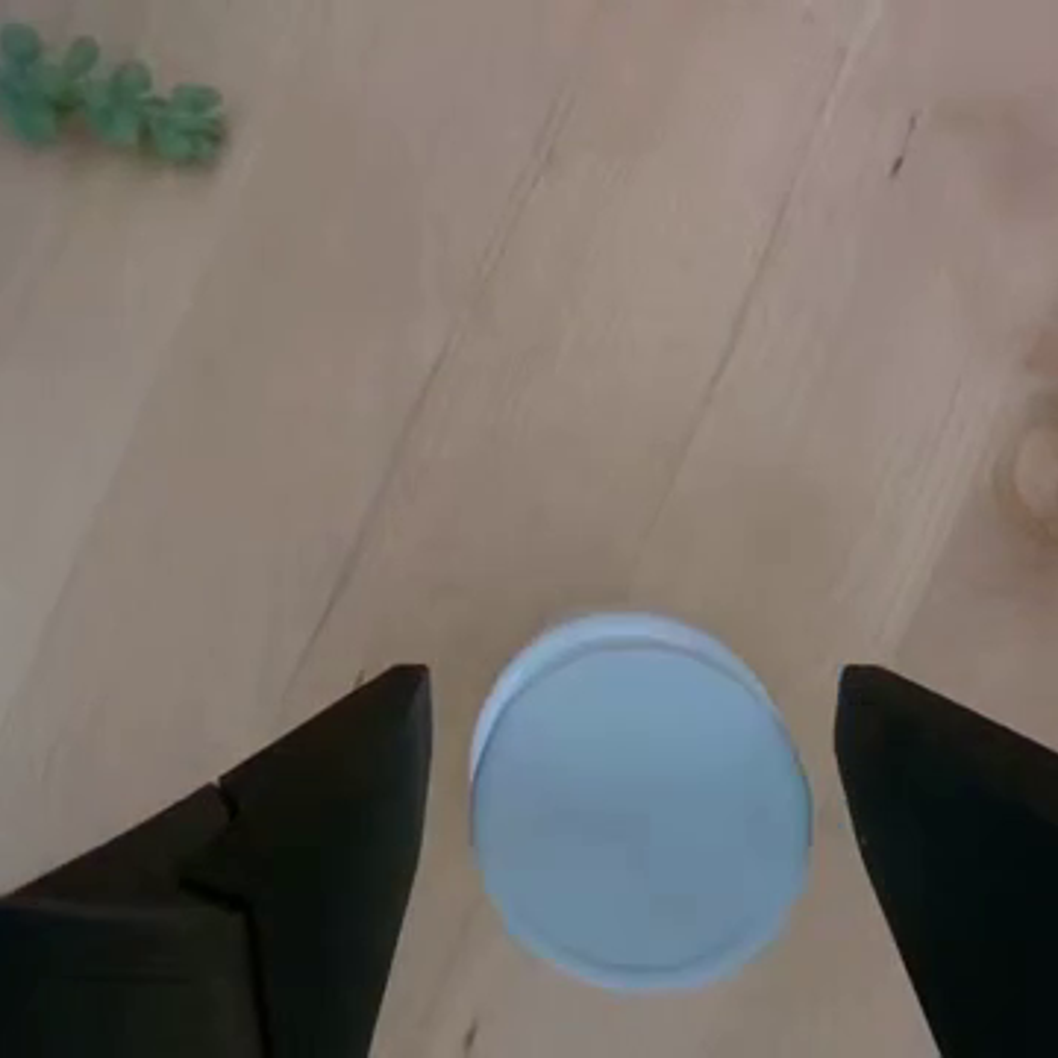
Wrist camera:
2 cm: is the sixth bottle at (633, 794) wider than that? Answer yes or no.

Yes.

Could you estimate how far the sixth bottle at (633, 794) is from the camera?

~99 mm.

